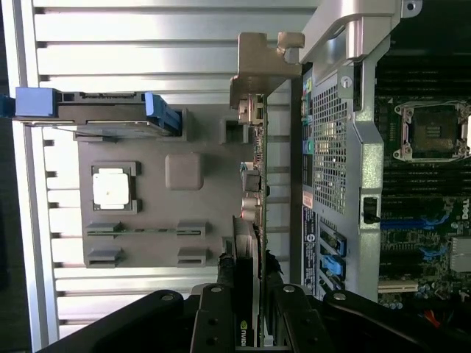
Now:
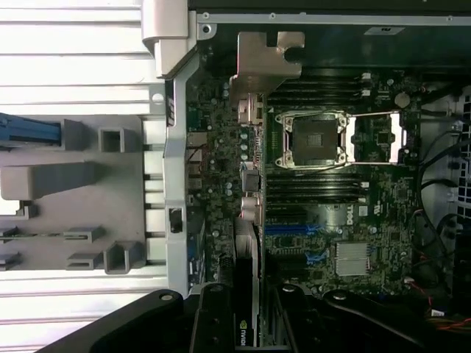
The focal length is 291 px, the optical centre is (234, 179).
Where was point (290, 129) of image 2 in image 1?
[409, 121]
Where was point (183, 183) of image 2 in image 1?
[382, 171]
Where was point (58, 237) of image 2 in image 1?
[167, 232]
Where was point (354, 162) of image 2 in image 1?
out of view
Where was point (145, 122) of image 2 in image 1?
hidden
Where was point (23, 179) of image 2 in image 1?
[194, 168]
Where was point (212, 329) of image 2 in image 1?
on the gripper
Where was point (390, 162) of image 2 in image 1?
out of view
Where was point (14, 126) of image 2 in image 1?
[167, 112]
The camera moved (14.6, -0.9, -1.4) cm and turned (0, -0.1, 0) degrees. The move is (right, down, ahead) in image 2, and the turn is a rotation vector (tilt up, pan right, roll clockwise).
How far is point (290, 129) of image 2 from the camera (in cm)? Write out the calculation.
In image 1: (409, 121)
Lens distortion: small
Without the rotation = (409, 121) rotated by (0, 0.1, 0) degrees = (410, 121)
Disparity in x = 410 − 290 = 120 px
Pixels from centre = 410 − 234 = 176 px
Depth = (focal length × move right − pixels from centre × move ahead) ÷ disparity = (291 × 14.6 − 176 × (-1.4)) ÷ 120 = (4248.6 − (-246.4)) ÷ 120 = 4495 ÷ 120 = 37.5 cm
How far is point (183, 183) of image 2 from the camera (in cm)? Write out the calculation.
In image 1: (382, 171)
Lens distortion: small
Without the rotation = (382, 171) rotated by (0, 0.1, 0) degrees = (383, 171)
Disparity in x = 383 − 183 = 200 px
Pixels from centre = 383 − 234 = 149 px
Depth = (focal length × move right − pixels from centre × move ahead) ÷ disparity = (291 × 14.6 − 149 × (-1.4)) ÷ 200 = (4248.6 − (-208.6)) ÷ 200 = 4457.2 ÷ 200 = 22.3 cm
